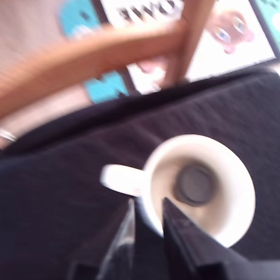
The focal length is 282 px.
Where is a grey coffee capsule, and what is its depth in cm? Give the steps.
Pixel: (195, 184)
Opposite edges: (188, 204), (204, 164)
Apparent span = sqrt((204 - 188)^2 + (204 - 164)^2) = 43 px
Actual span: about 3.5 cm
Distance from the camera = focal length * actual span / apparent span = 282 * 3.5 / 43 = 23.0 cm
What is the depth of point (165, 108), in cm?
30.7
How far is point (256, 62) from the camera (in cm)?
105.2
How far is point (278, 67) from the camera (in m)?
1.06
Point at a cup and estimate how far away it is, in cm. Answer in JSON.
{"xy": [244, 201], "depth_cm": 21.0}
